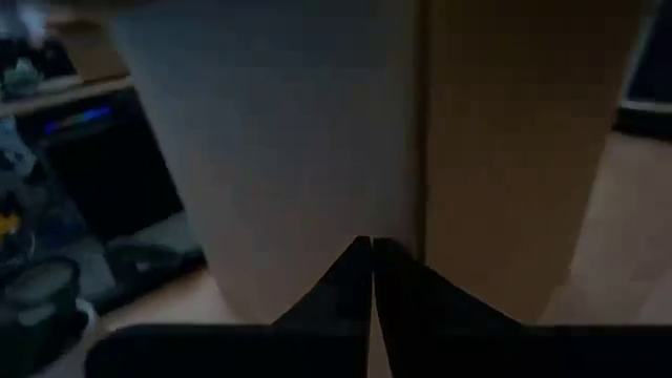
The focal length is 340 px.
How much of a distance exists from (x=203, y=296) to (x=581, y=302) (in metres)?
0.351

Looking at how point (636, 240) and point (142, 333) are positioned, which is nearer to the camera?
point (142, 333)

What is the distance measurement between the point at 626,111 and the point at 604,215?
1.028ft

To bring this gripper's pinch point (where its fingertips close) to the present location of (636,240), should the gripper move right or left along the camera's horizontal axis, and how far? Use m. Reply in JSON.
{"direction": "right", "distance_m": 0.301}

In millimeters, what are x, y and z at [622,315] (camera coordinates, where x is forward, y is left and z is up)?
(282, -237, -103)

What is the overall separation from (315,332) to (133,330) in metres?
0.018

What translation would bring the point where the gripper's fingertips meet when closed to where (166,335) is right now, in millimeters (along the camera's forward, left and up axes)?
(-76, 27, 5)

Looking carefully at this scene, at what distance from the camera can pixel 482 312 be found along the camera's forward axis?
61mm

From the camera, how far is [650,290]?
29.9 centimetres

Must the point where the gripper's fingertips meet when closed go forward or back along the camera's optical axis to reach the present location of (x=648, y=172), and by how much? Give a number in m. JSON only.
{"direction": "forward", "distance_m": 0.346}

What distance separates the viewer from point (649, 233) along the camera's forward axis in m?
0.358

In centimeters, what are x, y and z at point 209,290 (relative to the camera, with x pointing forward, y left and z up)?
(34.3, 13.1, -9.9)

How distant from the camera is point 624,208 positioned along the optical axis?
0.398 m

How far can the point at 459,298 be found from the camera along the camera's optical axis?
6.6cm

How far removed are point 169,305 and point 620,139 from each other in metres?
0.689

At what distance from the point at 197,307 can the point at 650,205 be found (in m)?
0.518

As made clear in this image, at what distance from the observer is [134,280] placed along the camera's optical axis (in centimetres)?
35.8

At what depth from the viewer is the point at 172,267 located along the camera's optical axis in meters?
0.369

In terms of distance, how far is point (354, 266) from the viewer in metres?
0.082

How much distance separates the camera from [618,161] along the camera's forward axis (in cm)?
48.7

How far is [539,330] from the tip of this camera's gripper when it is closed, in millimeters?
76

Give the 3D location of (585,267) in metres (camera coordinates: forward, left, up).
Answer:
(0.330, -0.242, -0.073)

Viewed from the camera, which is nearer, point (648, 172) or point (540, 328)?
point (540, 328)

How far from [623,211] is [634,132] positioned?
25.3 cm
